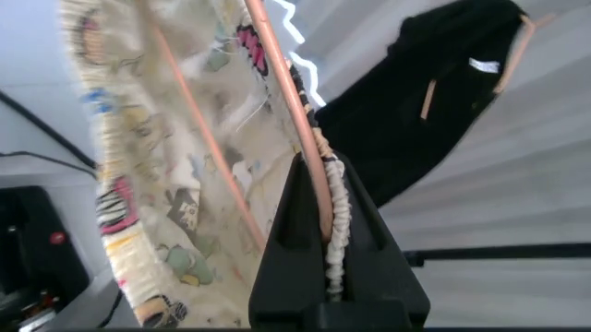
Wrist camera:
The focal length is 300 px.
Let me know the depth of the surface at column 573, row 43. Approx. 73 centimetres
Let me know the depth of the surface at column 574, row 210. Approx. 79 centimetres
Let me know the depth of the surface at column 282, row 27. Approx. 153 centimetres
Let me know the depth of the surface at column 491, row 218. Approx. 96 centimetres
